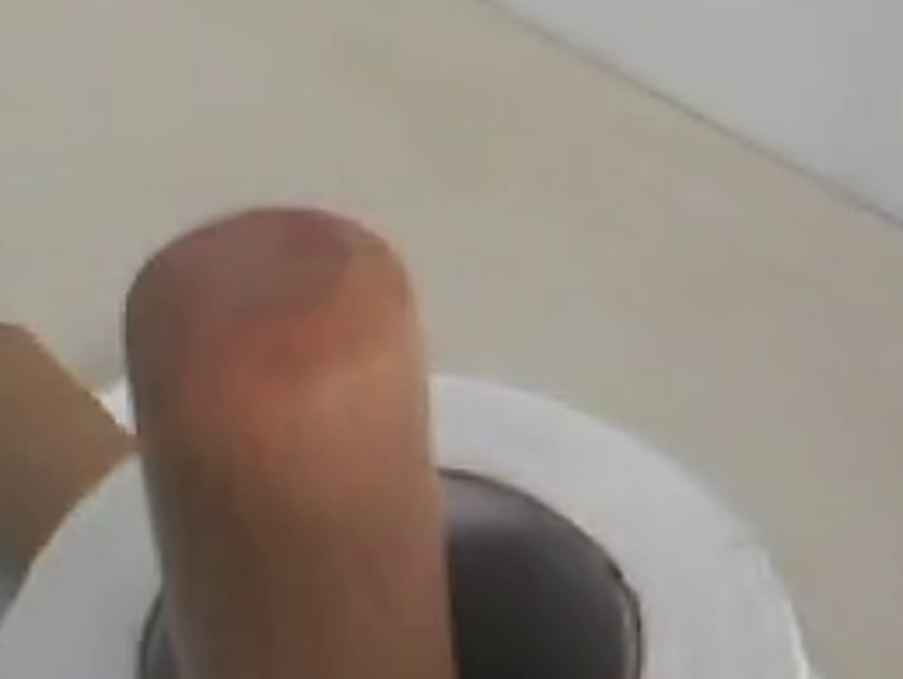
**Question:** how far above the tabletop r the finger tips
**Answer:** The tips are 31.0 cm up.

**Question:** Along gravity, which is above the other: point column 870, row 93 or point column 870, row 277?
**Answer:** It's point column 870, row 93.

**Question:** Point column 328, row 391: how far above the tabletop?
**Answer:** It's 31.7 cm up.

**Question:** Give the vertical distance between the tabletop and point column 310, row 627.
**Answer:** Its height is 29.4 cm.

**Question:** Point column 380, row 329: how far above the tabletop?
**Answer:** Its height is 31.9 cm.

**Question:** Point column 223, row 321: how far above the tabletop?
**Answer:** Its height is 32.2 cm.

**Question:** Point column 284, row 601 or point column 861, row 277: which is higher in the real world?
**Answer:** It's point column 284, row 601.

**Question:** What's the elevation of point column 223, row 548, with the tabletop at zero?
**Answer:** It's 30.3 cm up.

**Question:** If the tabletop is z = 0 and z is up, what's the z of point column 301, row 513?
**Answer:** Its height is 30.7 cm.

